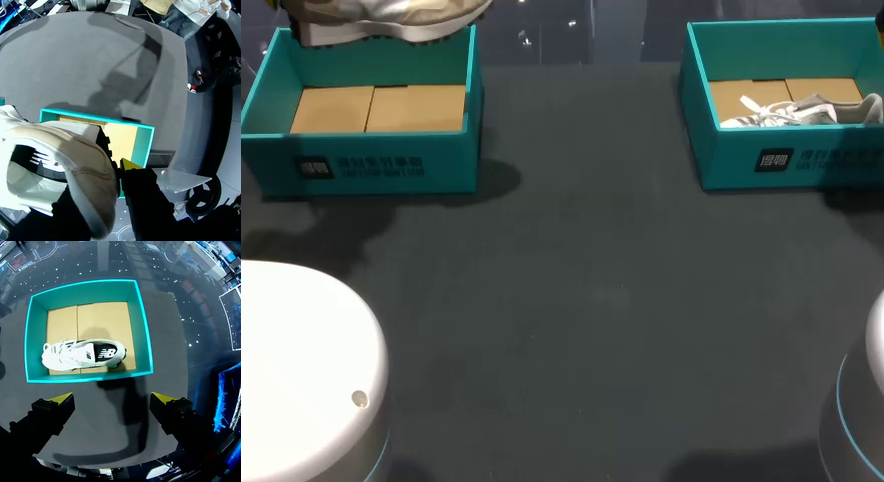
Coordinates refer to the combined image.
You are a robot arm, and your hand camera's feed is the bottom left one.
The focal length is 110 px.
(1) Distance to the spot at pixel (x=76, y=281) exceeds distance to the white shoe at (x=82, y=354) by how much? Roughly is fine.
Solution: 10 centimeters
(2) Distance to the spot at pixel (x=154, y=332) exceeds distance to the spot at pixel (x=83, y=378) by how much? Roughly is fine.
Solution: 17 centimeters
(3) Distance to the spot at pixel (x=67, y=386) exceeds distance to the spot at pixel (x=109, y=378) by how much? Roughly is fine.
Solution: 11 centimeters
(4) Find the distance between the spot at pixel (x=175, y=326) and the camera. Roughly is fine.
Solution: 45 centimeters
